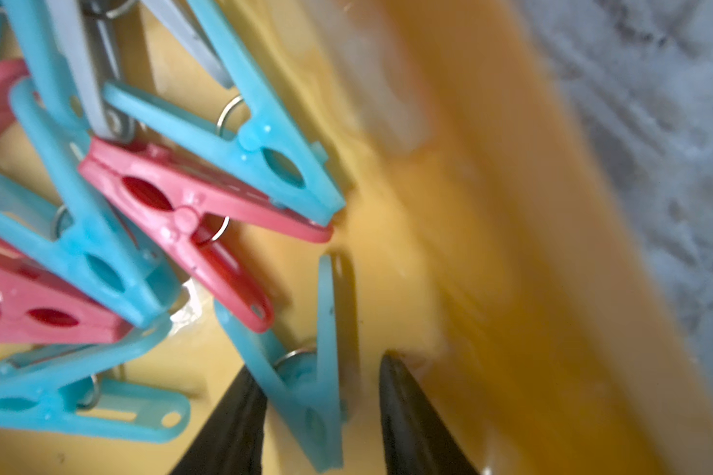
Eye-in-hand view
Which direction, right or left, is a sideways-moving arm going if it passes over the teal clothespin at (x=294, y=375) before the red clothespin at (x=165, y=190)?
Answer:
left
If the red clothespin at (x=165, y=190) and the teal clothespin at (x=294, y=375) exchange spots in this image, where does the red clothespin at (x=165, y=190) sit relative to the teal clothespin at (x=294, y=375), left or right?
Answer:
right
